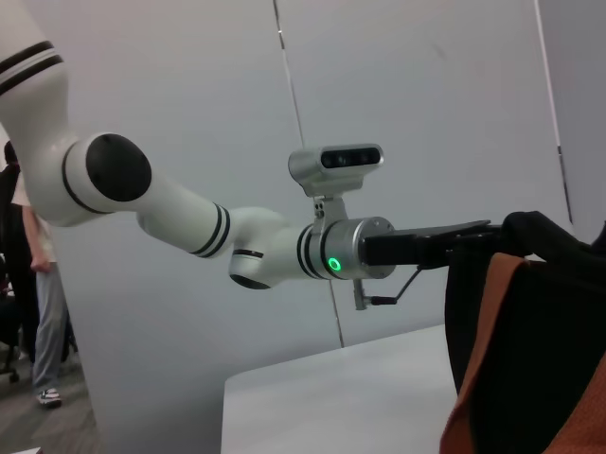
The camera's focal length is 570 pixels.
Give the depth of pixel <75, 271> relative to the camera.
84.8 cm

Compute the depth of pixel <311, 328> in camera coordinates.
90.8 cm

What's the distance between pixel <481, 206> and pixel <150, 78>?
55.6 cm

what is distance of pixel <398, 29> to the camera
89.8 cm

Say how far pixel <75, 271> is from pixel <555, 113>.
79.4 cm

